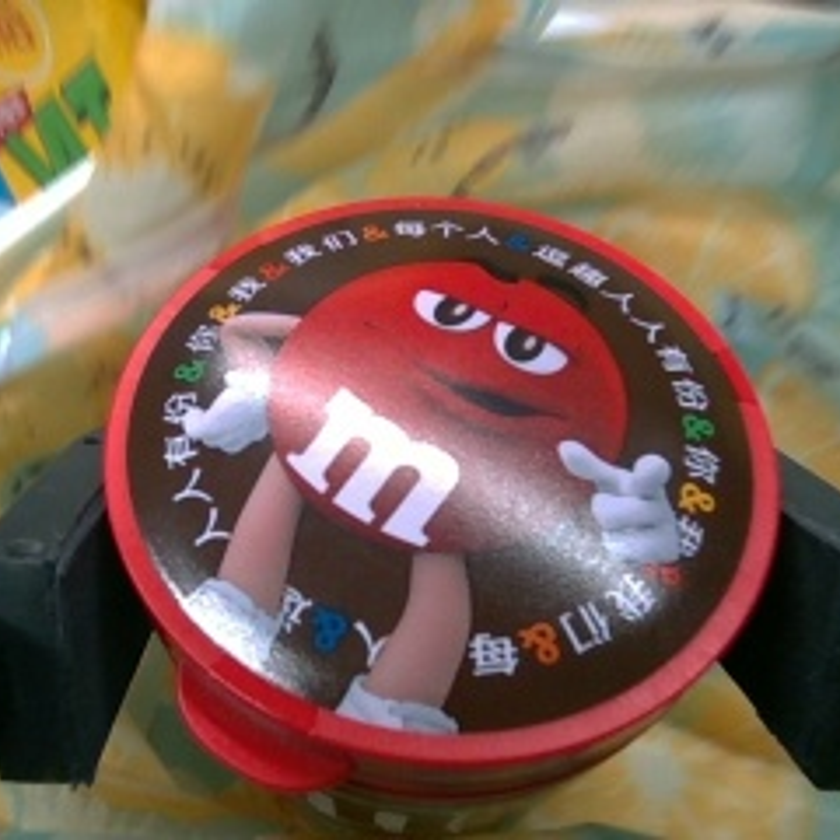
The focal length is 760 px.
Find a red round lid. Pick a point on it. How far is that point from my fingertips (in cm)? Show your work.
Where the fingertips would meet: pixel (409, 463), depth: about 11.2 cm
Red round lid: pixel (446, 470), depth: about 7.3 cm
Ahead = object depth - fingertip depth = 7.3 - 11.2 = -3.9 cm
Right of the fingertips: about 0.0 cm
Down from the fingertips: about -0.2 cm
Straight-line distance = sqrt(ahead^2 + right^2 + down^2) = sqrt((-3.9)^2 + 0.0^2 + (-0.2)^2) = 3.9 cm
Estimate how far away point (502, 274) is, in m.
0.087
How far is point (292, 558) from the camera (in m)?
0.068
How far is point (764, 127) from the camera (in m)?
0.144
